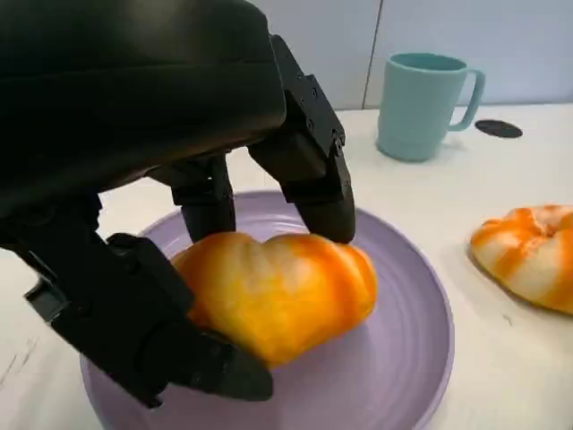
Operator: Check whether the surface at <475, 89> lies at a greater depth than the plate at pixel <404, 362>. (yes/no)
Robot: Yes.
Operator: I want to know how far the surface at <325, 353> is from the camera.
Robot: Around 19.8 cm.
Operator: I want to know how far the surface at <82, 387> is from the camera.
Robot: Around 18.6 cm.
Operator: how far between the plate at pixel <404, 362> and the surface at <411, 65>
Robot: Around 29.3 cm.
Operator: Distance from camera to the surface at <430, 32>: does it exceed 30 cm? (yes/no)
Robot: Yes.
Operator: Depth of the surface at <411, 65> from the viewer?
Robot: Around 35.6 cm.
